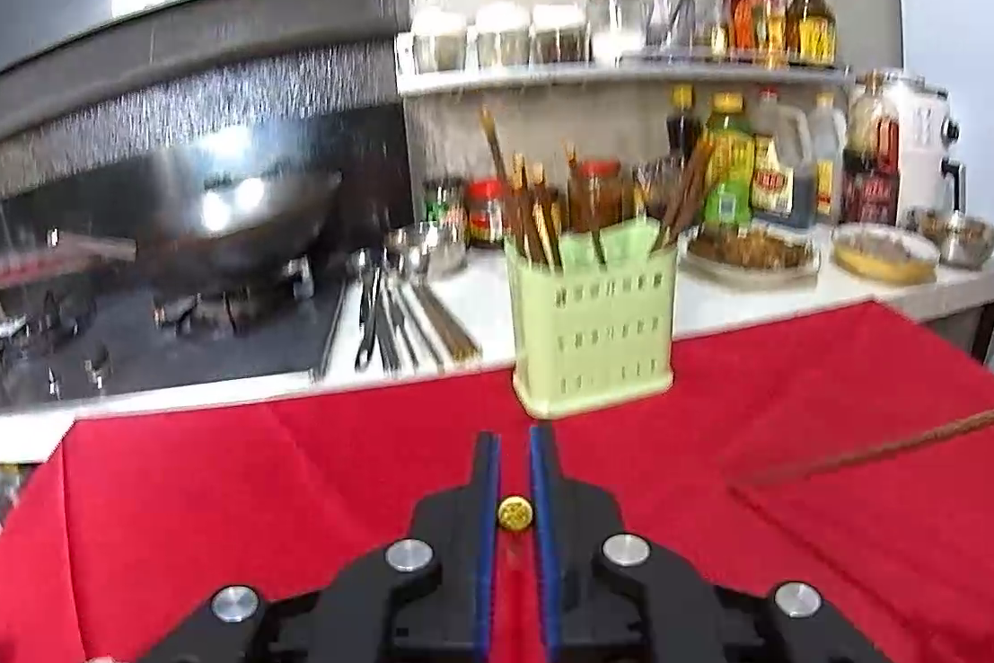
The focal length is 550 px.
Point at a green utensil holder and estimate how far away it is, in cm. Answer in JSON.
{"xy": [591, 330], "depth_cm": 45.3}
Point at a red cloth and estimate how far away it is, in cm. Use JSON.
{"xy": [162, 513], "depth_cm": 36.4}
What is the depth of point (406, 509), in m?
0.38
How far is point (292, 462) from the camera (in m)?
0.43
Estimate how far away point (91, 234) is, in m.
0.81
